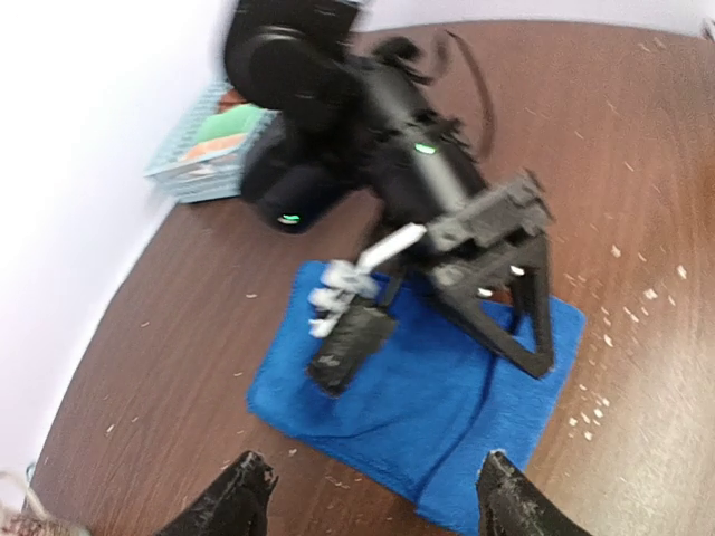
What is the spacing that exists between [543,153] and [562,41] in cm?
22.3

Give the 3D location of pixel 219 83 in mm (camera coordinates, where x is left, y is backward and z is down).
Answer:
(252, -548, -335)

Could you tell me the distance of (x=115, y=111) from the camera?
0.44m

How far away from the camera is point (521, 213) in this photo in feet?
0.53

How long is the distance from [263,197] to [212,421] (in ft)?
0.67

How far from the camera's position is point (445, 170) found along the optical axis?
0.18 meters

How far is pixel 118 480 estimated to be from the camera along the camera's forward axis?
0.31 metres

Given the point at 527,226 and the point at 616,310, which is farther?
the point at 616,310

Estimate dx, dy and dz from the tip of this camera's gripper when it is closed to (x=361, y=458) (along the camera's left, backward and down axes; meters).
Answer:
(0.005, -0.132, 0.063)

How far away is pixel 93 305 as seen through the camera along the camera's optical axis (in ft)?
1.58

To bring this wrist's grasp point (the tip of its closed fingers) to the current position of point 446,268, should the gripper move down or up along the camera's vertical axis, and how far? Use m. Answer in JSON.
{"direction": "up", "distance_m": 0.058}

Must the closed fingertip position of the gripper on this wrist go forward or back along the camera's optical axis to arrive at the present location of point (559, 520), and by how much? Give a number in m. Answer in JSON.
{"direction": "back", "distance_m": 0.037}

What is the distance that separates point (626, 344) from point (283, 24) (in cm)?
25.9

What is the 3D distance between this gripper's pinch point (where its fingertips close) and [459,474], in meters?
0.11

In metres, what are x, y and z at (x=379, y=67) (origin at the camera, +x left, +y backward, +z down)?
(-0.007, -0.184, -0.117)

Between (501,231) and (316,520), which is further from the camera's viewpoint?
(316,520)

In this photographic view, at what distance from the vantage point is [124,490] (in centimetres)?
29.8

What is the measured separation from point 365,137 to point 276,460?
233 millimetres

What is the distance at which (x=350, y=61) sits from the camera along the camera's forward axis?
170 millimetres

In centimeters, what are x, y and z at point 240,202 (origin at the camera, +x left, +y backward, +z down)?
(15.8, -44.6, -9.6)

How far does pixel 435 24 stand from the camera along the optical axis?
507mm

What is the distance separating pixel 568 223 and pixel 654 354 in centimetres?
11.7

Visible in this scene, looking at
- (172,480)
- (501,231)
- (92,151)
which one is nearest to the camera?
(501,231)

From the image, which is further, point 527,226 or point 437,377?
point 437,377

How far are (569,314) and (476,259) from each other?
8.0 cm

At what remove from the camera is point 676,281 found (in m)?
0.20

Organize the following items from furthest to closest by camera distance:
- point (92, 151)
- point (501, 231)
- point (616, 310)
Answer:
point (92, 151) > point (616, 310) > point (501, 231)
